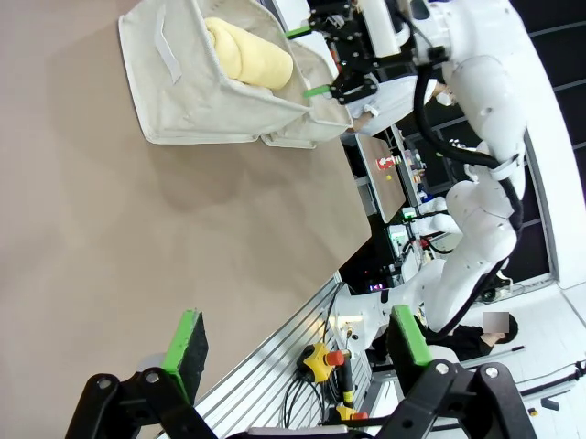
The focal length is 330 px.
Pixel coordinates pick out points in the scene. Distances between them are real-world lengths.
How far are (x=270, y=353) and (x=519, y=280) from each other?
405.9cm

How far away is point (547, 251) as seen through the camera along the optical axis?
322.9 cm

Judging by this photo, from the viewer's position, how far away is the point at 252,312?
0.479 m

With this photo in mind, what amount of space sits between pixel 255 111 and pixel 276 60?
0.447 ft

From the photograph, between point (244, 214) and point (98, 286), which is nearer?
point (98, 286)

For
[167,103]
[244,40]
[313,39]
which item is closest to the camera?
[167,103]

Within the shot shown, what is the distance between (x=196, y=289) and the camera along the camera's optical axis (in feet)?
1.300

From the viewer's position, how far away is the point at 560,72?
259.5 centimetres

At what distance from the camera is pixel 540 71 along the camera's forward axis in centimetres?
270.8

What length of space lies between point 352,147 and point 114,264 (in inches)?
79.02

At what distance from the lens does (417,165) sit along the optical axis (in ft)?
13.344

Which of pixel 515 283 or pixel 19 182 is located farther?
pixel 515 283

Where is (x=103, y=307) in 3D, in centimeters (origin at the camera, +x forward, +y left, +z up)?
(28.0, 18.2, -8.0)

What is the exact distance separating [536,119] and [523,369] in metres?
2.643

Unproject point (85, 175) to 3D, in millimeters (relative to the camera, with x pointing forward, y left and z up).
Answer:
(298, 215, 52)

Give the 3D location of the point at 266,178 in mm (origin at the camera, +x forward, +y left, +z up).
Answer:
(627, 48, 88)

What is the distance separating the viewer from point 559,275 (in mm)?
3051

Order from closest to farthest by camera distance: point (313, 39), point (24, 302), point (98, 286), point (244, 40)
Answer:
point (24, 302) < point (98, 286) < point (244, 40) < point (313, 39)

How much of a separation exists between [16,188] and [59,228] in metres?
0.057

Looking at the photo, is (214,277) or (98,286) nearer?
(98,286)

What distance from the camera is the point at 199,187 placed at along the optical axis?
0.454 m

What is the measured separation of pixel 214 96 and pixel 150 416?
33.5cm

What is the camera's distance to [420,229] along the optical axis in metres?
2.070
